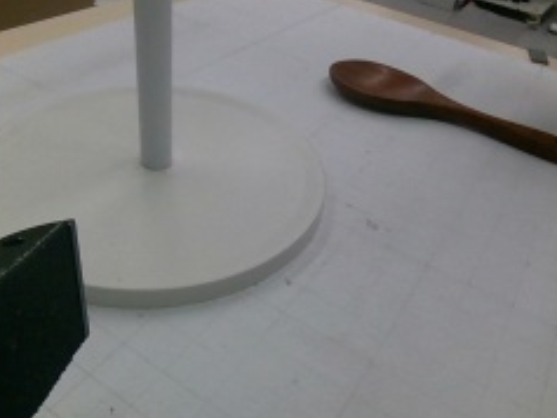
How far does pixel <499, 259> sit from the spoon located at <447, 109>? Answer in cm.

Going straight from the spoon located at <447, 109> to pixel <499, 259> covers 17.3 cm.

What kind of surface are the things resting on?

A white tabletop with faint lines

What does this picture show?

A brown wooden spoon lies on a white surface beside a round white base with an upright pole, with a dark gripper part at the lower left.

